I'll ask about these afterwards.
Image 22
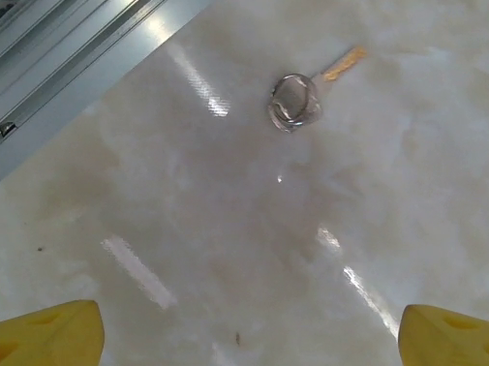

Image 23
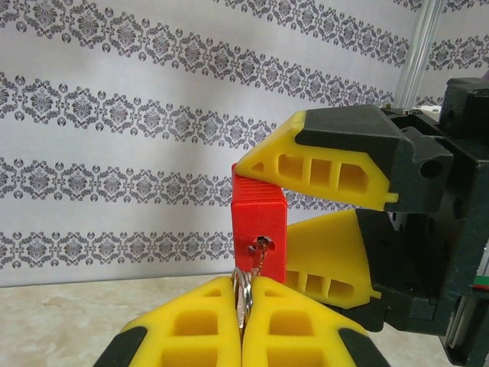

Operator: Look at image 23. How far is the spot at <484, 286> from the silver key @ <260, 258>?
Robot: Approximately 7.5 cm.
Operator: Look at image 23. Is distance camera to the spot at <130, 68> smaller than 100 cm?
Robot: yep
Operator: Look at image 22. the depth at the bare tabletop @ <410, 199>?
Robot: About 18.6 cm.
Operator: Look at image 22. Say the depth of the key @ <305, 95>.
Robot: I'd say 17.9 cm.
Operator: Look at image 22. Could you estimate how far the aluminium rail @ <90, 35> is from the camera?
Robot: Maybe 19.1 cm.
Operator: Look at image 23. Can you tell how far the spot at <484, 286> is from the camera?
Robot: It's 9.9 cm away.
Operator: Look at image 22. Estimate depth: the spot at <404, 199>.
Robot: Roughly 18.6 cm from the viewpoint.
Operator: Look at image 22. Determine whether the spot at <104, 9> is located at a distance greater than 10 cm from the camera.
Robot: yep
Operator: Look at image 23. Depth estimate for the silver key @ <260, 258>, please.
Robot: It's about 11.4 cm away.
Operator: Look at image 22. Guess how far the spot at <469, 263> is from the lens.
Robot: The depth is 19.0 cm.
